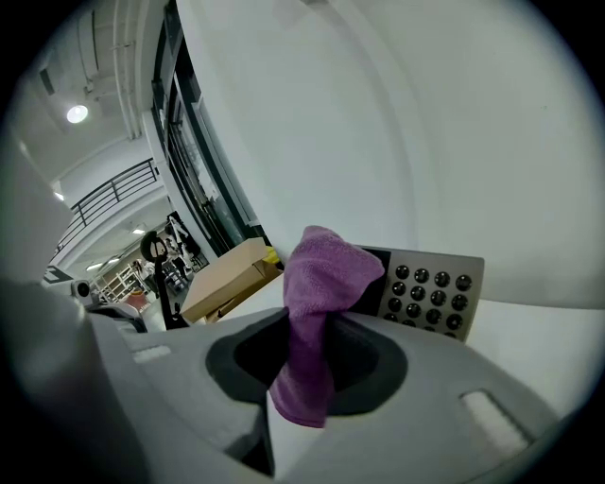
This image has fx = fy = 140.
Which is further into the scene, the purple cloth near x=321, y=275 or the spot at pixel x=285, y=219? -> the spot at pixel x=285, y=219
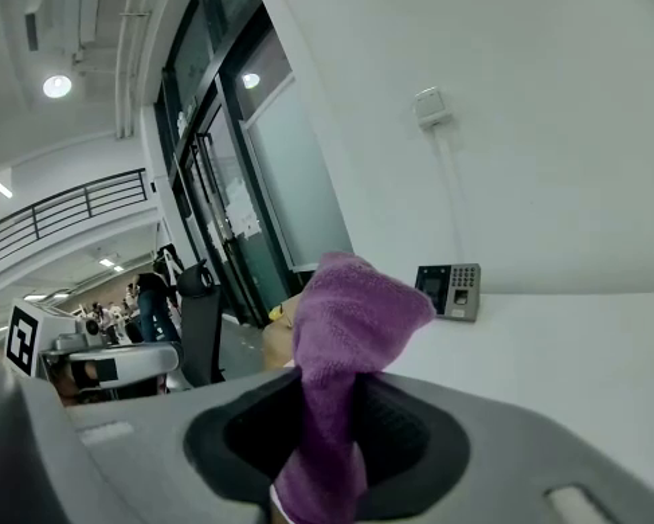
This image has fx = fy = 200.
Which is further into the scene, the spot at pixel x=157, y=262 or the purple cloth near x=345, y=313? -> the spot at pixel x=157, y=262
